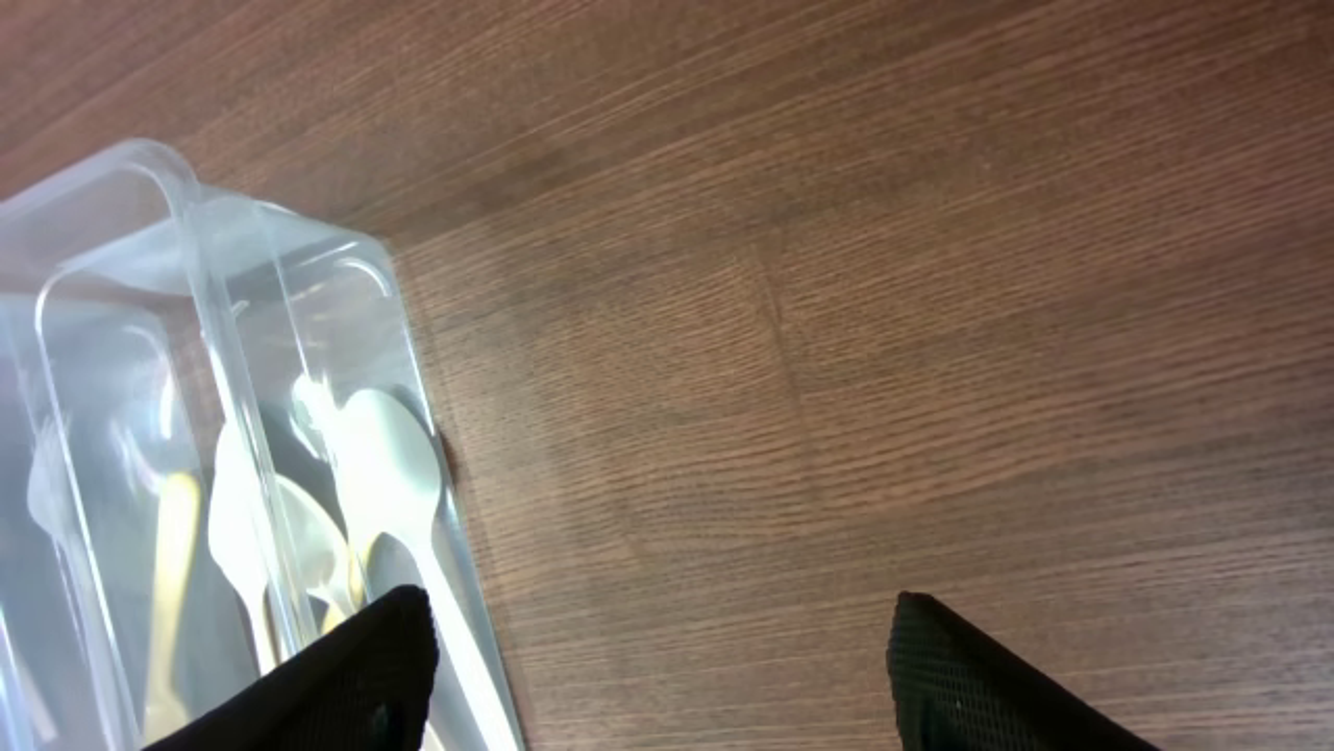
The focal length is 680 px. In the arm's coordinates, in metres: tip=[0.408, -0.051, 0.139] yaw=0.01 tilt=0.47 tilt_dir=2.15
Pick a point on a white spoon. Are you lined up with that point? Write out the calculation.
White spoon: pixel (234, 543)
Where the gripper would land: (776, 458)
Error right in the image ≈ -0.229 m
Error up in the image ≈ -0.046 m
Image right, in the arm's axes = (cos(yaw), sin(yaw)) = (cos(0.01), sin(0.01)) = (1.000, 0.010)
Image up, in the arm's axes = (-sin(yaw), cos(yaw)) = (-0.010, 1.000)
Move = error right * image right + error up * image up = -0.229 * (1.000, 0.010) + (-0.046) * (-0.010, 1.000) = (-0.229, -0.048) m
New position = tip + move = (0.408, -0.051) + (-0.229, -0.048) = (0.179, -0.099) m
Length of the move = sqrt((-0.229)^2 + (-0.048)^2) = 0.234 m
Lined up (within 0.02 m)? 0.234 >= 0.02, so no
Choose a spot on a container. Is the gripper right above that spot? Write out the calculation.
Container: pixel (261, 336)
Where the gripper would land: (776, 458)
Error right in the image ≈ -0.231 m
Error up in the image ≈ 0.043 m
Image right, in the arm's axes = (cos(yaw), sin(yaw)) = (cos(0.01), sin(0.01)) = (1.000, 0.010)
Image up, in the arm's axes = (-sin(yaw), cos(yaw)) = (-0.010, 1.000)
Move = error right * image right + error up * image up = -0.231 * (1.000, 0.010) + 0.043 * (-0.010, 1.000) = (-0.231, 0.041) m
New position = tip + move = (0.408, -0.051) + (-0.231, 0.041) = (0.177, -0.010) m
Length of the move = sqrt((-0.231)^2 + 0.041^2) = 0.235 m
Lined up (within 0.02 m)? 0.235 >= 0.02, so no
